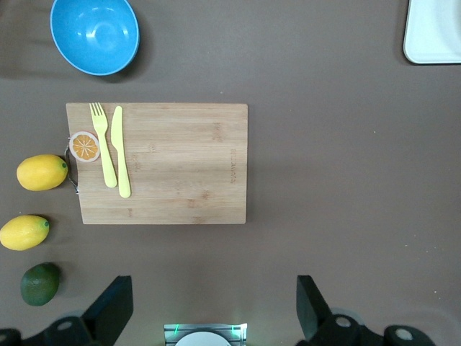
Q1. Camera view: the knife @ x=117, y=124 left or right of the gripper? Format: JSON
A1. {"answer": "left"}

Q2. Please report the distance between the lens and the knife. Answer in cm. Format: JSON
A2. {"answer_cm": 50.8}

